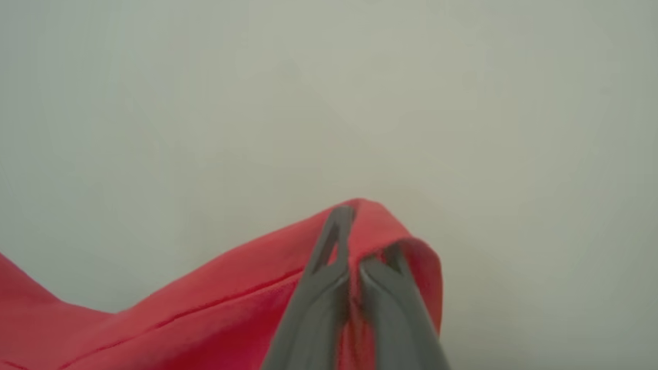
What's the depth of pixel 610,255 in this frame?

39.1 centimeters

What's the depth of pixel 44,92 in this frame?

62.3 centimeters

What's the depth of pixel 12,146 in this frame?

68.6 centimeters

